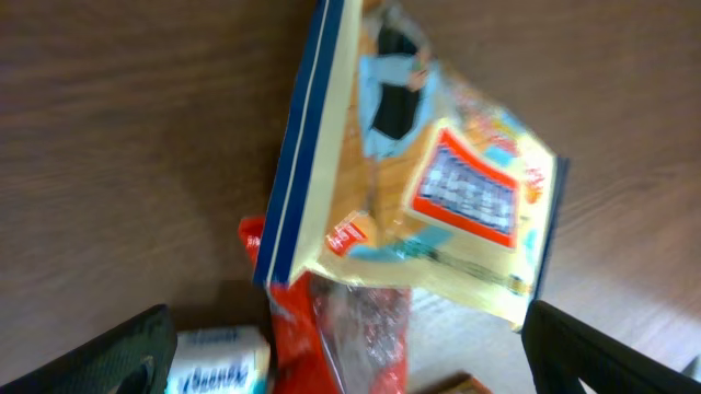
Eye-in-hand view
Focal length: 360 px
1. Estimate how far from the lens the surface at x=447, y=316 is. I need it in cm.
approximately 26.5 centimeters
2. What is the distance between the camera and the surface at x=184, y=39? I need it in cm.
approximately 14.7 centimeters
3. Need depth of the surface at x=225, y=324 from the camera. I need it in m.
approximately 0.183 meters
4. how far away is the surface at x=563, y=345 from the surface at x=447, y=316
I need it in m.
approximately 0.197 meters
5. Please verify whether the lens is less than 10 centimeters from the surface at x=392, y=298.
nope
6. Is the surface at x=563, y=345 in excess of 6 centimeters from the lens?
yep
